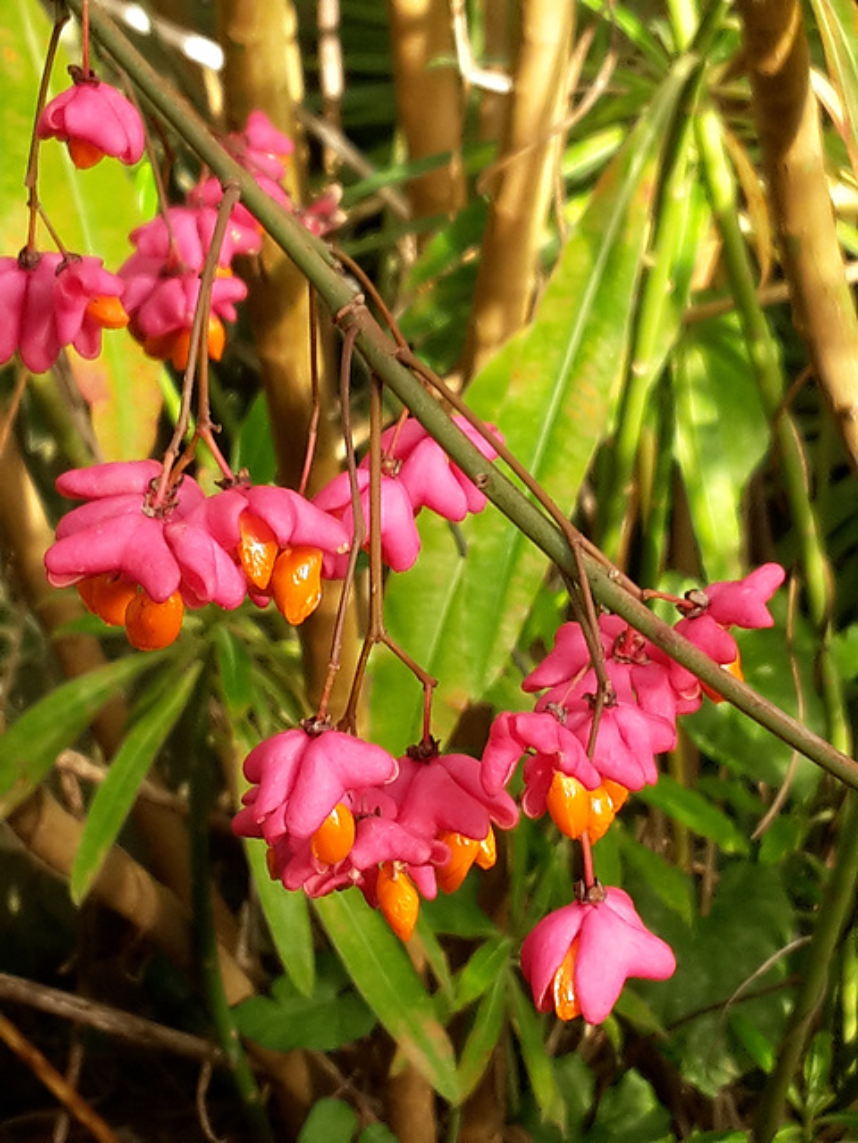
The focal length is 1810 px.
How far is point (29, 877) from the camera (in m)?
0.340
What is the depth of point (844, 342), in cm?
19.2
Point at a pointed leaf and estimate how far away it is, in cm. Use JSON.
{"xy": [717, 438], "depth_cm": 26.1}
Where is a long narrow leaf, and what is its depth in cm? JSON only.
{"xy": [538, 431], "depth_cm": 20.9}
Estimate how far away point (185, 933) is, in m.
0.277
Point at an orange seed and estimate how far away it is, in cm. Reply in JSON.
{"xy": [297, 583], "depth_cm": 15.6}
